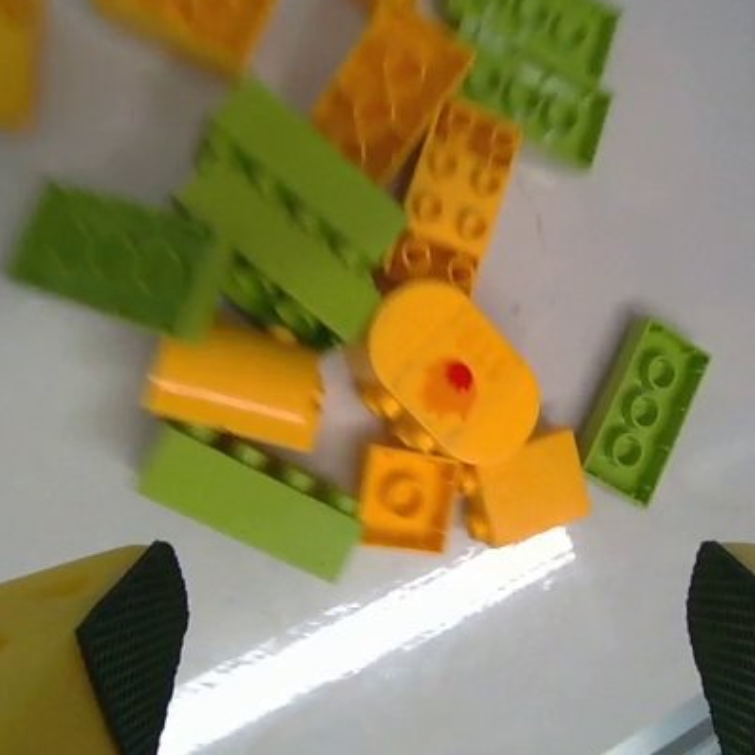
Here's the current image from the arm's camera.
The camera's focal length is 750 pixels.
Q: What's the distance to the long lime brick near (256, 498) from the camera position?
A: The camera is 20.6 centimetres from the long lime brick near (256, 498).
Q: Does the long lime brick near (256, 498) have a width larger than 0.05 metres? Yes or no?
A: no
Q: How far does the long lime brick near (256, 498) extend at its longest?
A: About 6.3 centimetres, I think.
